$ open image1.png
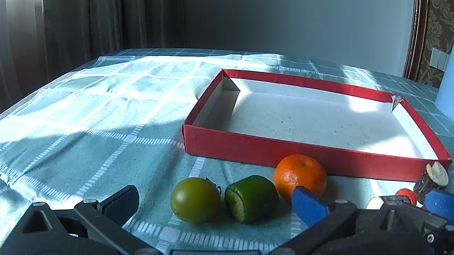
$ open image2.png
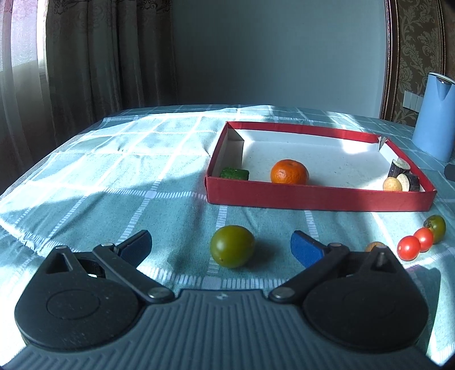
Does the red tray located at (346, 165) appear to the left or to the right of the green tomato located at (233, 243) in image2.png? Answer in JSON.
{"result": "right"}
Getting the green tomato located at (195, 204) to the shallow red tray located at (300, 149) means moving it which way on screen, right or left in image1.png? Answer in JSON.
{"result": "right"}
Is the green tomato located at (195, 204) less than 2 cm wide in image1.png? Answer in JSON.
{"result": false}
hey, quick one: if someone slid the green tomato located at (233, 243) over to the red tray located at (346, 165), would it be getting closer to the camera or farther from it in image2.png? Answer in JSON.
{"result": "farther"}
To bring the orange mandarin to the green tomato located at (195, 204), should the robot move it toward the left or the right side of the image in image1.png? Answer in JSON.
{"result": "left"}
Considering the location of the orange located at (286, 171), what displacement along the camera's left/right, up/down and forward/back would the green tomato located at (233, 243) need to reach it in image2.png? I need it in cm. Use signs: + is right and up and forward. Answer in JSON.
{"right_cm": 6.2, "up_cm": 5.4, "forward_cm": 7.6}
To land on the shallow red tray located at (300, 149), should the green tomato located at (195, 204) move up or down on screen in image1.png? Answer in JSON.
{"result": "up"}
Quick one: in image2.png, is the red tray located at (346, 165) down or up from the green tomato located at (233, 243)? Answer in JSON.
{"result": "up"}
